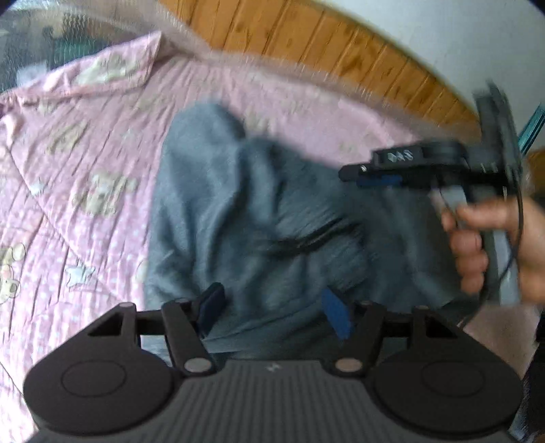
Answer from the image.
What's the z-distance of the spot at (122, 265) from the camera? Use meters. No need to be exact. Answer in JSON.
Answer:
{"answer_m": 0.18}
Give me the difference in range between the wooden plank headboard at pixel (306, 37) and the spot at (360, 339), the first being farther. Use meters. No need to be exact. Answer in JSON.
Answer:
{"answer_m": 0.36}
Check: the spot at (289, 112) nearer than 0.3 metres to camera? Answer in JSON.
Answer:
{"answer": false}
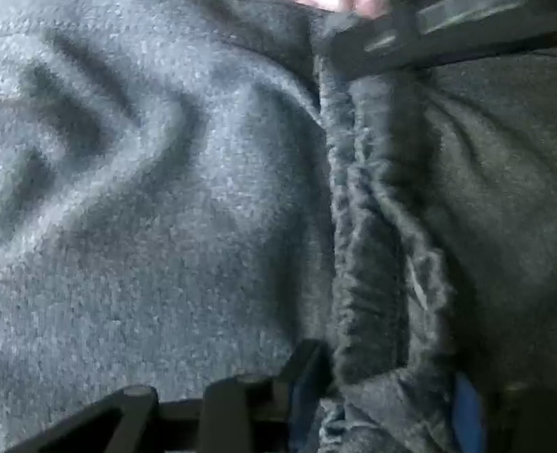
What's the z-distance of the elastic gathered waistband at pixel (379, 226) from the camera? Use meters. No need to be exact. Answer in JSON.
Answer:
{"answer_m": 0.16}
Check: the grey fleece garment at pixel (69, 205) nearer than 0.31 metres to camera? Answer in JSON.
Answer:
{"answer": true}
